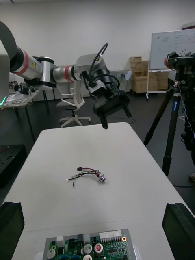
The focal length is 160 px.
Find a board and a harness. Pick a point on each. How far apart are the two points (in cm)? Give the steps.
Board: pixel (89, 245), depth ≈ 33.1 cm
Harness: pixel (101, 177), depth ≈ 73.9 cm
Offset in the image plane ≈ 4.6 cm
Depth offset = 73.9 − 33.1 = 40.8 cm
Straight-line distance = √(offset in the image plane² + depth offset²) = √(4.6² + 40.8²) = 41.1 cm
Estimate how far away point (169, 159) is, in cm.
106.0
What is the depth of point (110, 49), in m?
4.66
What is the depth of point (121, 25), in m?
4.45
